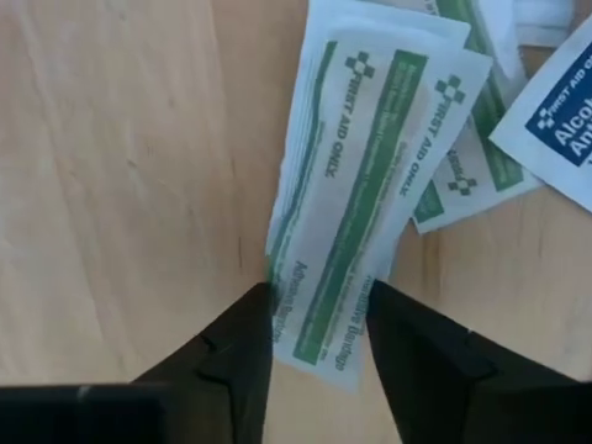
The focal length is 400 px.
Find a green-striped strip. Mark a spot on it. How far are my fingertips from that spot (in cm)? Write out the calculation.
Where the fingertips would meet: at (316, 295), depth ~ 11.0 cm
Green-striped strip: at (408, 63), depth ~ 8.7 cm
Forward = object depth - fingertip depth = 8.7 - 11.0 = -2.3 cm
Right of the fingertips ~ 1.8 cm
Down from the fingertips ~ -5.4 cm
Straight-line distance = sqrt(forward**2 + right**2 + down**2) = sqrt((-2.3)**2 + 1.8**2 + (-5.4)**2) = 6.1 cm
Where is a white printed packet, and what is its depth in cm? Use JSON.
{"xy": [585, 128], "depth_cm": 8.9}
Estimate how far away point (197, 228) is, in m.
0.11
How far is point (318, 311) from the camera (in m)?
0.11
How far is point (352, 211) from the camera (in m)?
0.10
